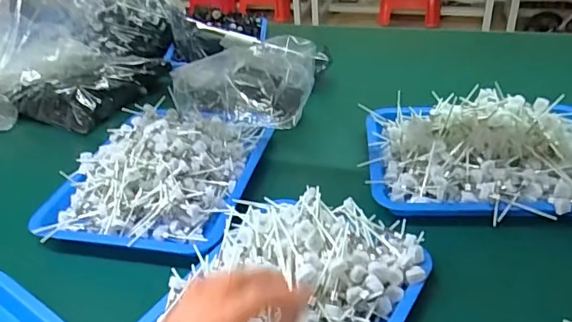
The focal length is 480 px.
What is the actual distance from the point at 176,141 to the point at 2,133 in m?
0.449

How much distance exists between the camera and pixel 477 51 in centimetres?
136.4

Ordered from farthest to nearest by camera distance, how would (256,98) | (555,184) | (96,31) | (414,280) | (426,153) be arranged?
1. (96,31)
2. (256,98)
3. (426,153)
4. (555,184)
5. (414,280)

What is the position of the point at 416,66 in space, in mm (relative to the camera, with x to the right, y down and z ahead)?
(386, -279, 1437)

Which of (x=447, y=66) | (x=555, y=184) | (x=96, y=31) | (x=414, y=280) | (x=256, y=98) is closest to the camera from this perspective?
(x=414, y=280)

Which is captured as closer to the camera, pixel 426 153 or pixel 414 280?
pixel 414 280

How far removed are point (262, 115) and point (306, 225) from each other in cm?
37.5

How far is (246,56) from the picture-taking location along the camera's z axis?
772 millimetres

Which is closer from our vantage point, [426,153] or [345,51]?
[426,153]

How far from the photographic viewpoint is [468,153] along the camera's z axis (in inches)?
24.89

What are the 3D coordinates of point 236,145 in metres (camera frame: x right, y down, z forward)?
(-0.077, -0.024, 0.753)

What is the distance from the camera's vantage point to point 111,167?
0.659 m

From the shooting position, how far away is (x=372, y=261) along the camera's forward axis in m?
0.478

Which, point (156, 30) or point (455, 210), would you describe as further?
point (156, 30)

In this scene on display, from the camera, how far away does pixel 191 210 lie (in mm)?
617

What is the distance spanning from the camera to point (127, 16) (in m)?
1.147

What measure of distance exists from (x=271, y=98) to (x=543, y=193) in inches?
17.51

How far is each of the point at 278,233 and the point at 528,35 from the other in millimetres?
1119

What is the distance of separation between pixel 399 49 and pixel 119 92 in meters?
0.849

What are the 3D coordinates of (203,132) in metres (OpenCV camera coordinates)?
(-0.127, -0.044, 0.744)

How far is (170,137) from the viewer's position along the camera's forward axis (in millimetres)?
684

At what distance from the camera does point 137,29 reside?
115.2 centimetres

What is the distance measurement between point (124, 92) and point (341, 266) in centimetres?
66.9
